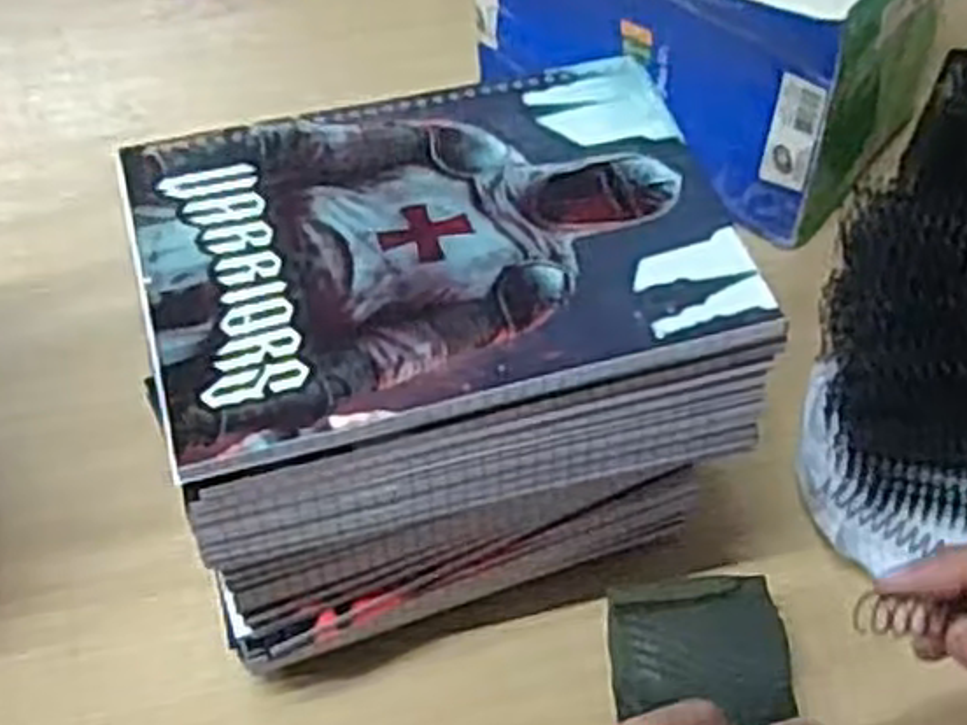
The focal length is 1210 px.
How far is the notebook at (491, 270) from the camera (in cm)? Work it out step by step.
Opposite edges: (143, 321), (705, 182)
True span ≈ 19.6 cm
Apparent span = √((705 - 143)² + (321 - 182)²) = 579 px
Depth = focal length · true span / apparent span = 1210 · 19.6 / 579 = 41.0 cm
